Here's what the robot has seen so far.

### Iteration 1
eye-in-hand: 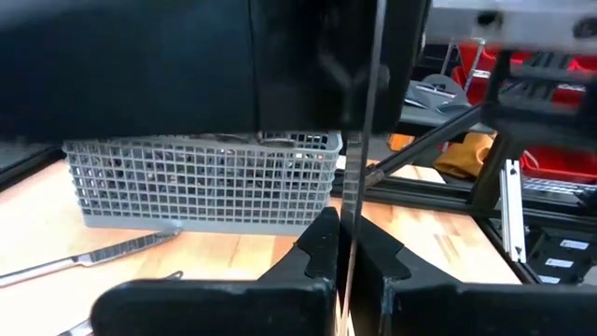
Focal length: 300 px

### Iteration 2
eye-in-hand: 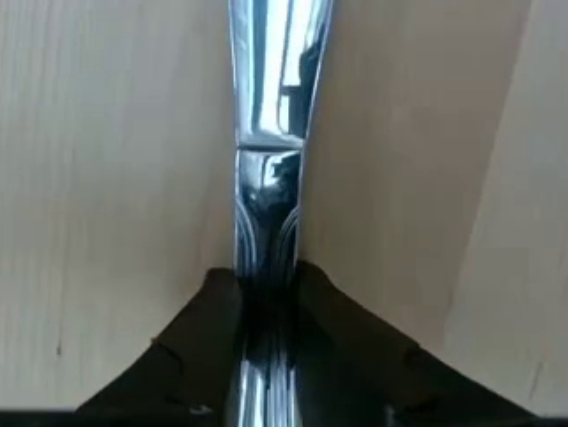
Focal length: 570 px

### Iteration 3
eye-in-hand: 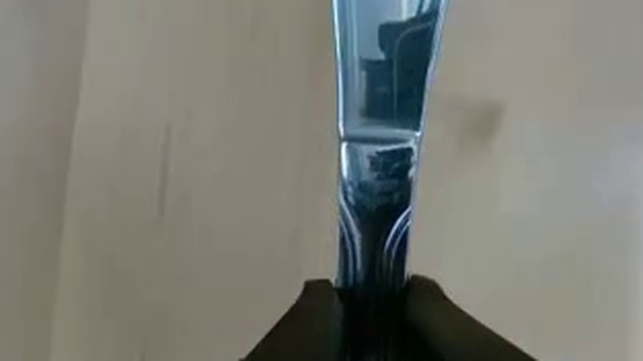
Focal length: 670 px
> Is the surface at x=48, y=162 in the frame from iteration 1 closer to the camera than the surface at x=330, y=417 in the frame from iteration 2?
no
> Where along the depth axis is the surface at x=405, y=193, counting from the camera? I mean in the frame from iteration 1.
roughly 53.3cm
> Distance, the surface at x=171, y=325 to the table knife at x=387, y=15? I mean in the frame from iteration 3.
roughly 7.5cm
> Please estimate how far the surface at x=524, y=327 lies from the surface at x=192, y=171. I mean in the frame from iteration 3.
roughly 8.8cm
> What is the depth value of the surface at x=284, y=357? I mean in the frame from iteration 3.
roughly 7.7cm
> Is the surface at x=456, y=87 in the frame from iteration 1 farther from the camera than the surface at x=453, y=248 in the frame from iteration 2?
yes
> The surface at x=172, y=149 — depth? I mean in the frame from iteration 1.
roughly 33.4cm
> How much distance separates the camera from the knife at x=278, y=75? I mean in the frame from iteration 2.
roughly 8.0cm
